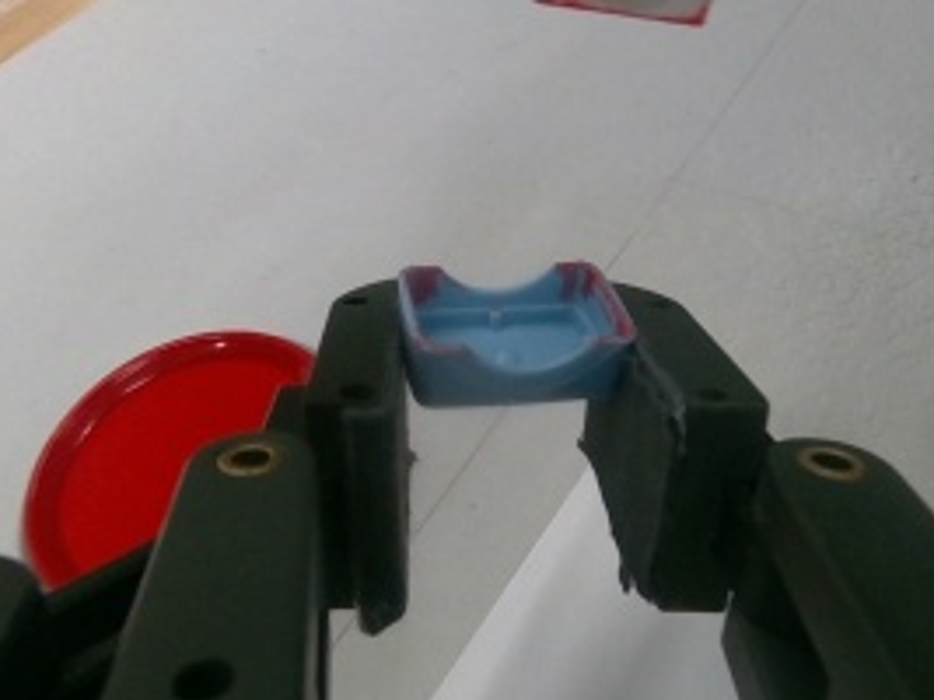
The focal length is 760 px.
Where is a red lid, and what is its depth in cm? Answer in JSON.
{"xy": [194, 393], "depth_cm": 18.3}
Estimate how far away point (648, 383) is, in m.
0.09
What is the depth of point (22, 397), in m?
0.21
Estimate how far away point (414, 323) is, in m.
0.10
